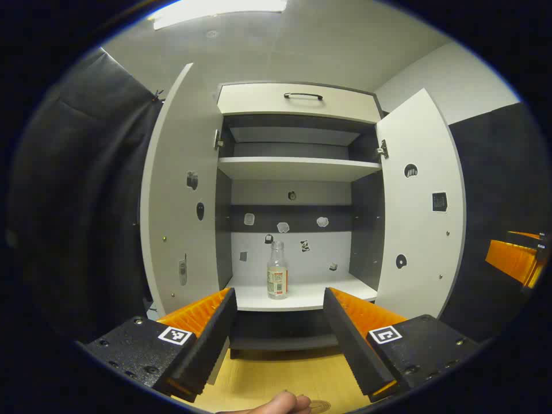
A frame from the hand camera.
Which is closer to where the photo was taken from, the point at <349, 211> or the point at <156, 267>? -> The point at <156, 267>
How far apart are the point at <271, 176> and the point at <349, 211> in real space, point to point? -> About 36.0cm
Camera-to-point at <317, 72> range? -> About 151.4cm
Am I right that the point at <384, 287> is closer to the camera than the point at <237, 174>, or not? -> Yes
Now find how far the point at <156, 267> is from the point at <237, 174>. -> About 49.1cm
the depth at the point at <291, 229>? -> About 71.6cm
